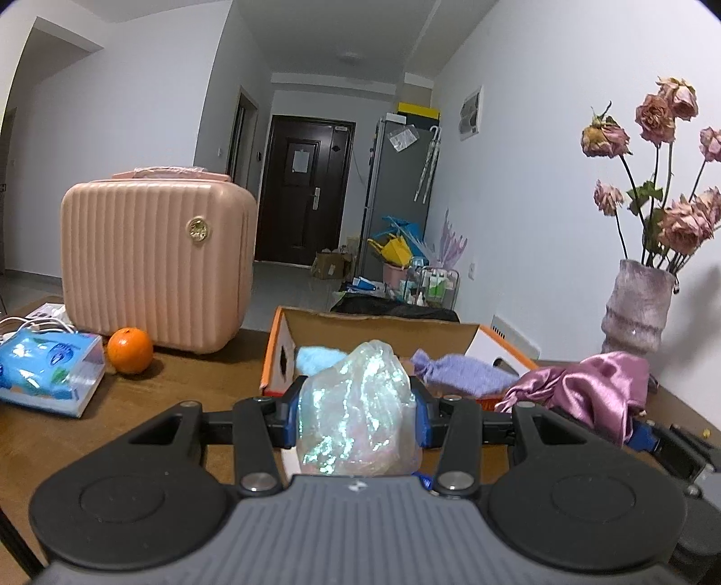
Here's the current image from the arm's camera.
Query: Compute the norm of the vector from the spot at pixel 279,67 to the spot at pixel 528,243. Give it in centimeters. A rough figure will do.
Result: 398 cm
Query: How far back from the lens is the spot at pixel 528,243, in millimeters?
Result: 1248 mm
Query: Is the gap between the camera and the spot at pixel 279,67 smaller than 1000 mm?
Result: no
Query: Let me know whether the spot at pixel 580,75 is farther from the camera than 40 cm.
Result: yes
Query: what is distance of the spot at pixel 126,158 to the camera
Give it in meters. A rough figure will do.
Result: 2.12 m
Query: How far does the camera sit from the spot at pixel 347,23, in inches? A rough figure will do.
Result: 90 in
